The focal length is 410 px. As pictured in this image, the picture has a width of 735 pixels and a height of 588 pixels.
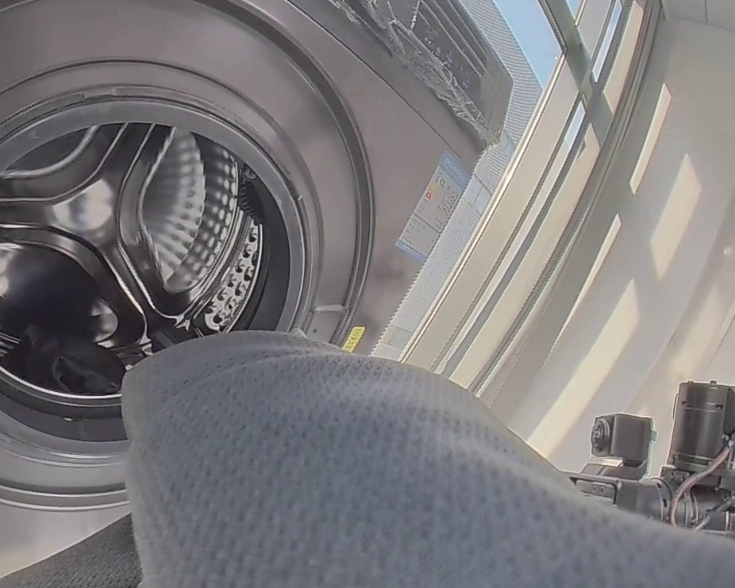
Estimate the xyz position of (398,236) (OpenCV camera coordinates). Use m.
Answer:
(0.032, -0.059, 0.433)

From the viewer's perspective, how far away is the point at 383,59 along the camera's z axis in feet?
1.055

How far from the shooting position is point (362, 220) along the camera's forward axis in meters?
0.395

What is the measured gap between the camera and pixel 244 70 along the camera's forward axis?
0.260 meters

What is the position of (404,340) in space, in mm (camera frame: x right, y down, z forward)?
(200, 245, 2255)

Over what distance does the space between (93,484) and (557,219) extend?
2.374m

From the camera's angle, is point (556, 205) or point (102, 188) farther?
point (556, 205)

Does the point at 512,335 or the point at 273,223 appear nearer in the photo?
the point at 273,223

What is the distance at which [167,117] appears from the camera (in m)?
0.234

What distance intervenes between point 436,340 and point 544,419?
2.882 feet

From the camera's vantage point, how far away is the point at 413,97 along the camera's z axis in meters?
0.362

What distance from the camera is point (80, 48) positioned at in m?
0.182

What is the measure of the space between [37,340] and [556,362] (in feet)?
8.486

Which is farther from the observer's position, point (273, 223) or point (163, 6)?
point (273, 223)

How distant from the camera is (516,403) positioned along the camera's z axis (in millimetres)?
2481

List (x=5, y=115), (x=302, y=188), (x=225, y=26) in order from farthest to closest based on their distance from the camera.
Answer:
(x=302, y=188)
(x=225, y=26)
(x=5, y=115)

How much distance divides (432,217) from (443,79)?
143 millimetres

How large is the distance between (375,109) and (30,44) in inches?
10.30

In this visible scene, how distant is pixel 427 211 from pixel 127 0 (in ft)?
1.104

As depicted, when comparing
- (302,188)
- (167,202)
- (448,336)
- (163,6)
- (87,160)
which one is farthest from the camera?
(448,336)

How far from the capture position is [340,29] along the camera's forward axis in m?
0.284

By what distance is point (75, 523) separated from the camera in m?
0.315

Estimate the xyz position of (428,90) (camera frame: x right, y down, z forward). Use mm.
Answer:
(63, -182, 368)
